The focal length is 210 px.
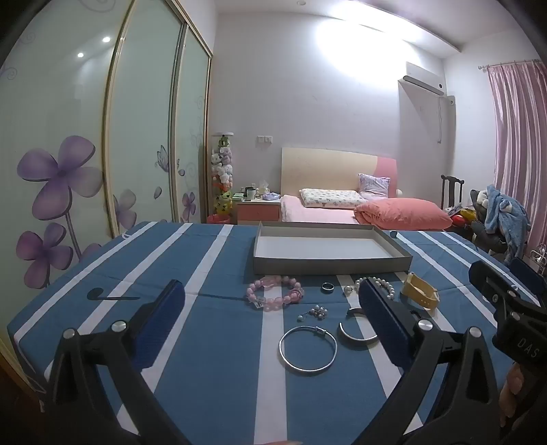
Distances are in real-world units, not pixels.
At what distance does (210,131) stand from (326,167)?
1.441 metres

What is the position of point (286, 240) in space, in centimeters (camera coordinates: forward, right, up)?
(52.4, 3.3, -4.3)

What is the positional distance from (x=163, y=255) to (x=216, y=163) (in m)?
1.935

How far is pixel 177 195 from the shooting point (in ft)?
5.258

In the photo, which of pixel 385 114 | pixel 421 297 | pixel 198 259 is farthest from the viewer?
pixel 385 114

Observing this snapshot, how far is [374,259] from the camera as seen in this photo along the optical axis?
0.363 meters

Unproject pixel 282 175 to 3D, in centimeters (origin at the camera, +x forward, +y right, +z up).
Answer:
(235.8, 10.4, 54.8)

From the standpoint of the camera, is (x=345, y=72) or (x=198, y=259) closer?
(x=198, y=259)

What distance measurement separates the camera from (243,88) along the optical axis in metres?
2.100

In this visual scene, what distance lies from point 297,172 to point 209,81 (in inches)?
62.65

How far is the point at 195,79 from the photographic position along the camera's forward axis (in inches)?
65.83

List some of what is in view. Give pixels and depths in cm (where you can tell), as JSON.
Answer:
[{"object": "dark ring", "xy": [328, 287]}, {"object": "bed", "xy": [342, 212], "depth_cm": 188.6}, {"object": "silver bangle", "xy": [308, 350]}, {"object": "shallow grey tray", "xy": [332, 265], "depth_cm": 36.6}, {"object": "pink bead bracelet", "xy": [275, 293]}, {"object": "yellow watch", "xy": [419, 292]}]

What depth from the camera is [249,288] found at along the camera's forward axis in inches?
12.62

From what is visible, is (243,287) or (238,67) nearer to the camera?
(243,287)

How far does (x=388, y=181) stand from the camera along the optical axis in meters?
2.303

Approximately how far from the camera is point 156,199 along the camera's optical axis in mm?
1346

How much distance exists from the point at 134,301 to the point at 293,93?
2.531 m

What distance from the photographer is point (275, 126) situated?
2.252 metres
